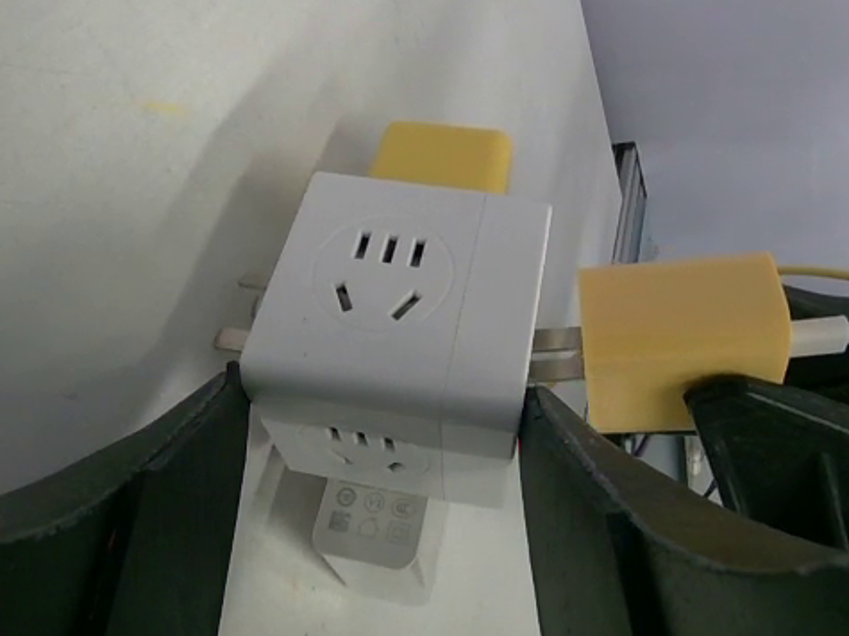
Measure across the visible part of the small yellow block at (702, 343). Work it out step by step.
Physical span ≈ 4.5 cm
Opposite edges: (583, 353), (789, 336)
Span in pixels = √((789 - 583)² + (353 - 336)²) = 207 px
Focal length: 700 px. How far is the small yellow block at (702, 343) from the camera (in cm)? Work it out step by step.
Depth = focal length · physical span / span in pixels = 700 · 4.5 / 207 = 15.2 cm
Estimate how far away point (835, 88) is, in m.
0.62
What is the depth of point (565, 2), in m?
0.51
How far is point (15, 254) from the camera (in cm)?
13.3
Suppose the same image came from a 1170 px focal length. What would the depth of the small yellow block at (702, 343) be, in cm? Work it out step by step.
Depth = focal length · physical span / span in pixels = 1170 · 4.5 / 207 = 25.4 cm
